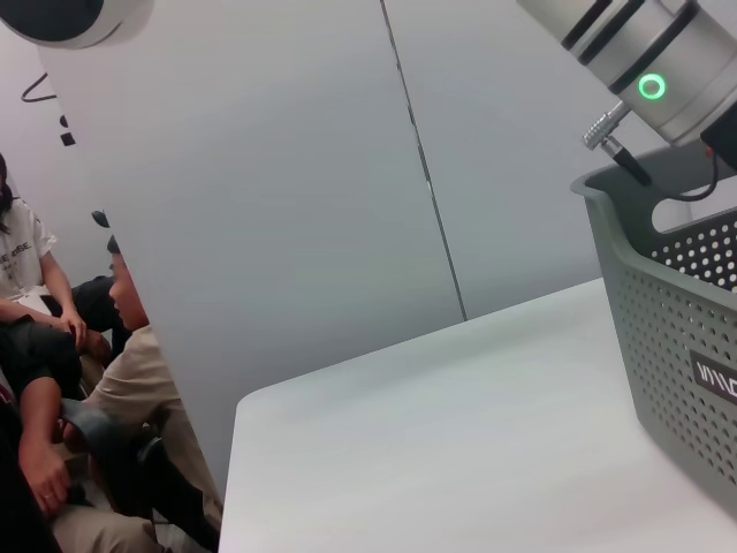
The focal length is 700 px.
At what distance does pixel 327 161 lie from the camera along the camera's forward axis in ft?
2.795

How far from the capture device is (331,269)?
2.915 feet

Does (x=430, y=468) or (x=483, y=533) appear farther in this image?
(x=430, y=468)

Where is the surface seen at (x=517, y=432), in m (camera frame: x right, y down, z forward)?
(0.117, 0.126, 0.578)

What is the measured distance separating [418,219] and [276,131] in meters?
0.204

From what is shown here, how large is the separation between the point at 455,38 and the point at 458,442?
0.475 meters

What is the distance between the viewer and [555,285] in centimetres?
90.8

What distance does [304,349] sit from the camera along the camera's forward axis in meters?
0.916

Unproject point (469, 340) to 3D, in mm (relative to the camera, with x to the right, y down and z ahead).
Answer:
(104, 68, 777)

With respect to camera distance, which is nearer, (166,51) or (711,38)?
(711,38)

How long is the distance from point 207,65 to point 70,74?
6.23 inches

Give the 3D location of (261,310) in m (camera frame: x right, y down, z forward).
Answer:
(-0.146, 0.040, 0.898)

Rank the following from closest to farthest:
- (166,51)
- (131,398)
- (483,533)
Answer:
(483,533)
(166,51)
(131,398)

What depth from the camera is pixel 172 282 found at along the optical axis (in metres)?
0.882

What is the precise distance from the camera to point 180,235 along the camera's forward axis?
86.7 centimetres

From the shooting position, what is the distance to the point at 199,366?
913mm

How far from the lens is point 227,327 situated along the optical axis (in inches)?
35.49

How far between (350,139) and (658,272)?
51.0 centimetres

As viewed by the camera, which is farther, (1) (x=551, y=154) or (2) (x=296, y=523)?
(1) (x=551, y=154)

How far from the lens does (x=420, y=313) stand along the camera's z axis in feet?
2.989

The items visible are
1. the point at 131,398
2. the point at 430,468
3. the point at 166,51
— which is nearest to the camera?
the point at 430,468

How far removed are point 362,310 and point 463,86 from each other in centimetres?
30.4

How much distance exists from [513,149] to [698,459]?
0.499 metres
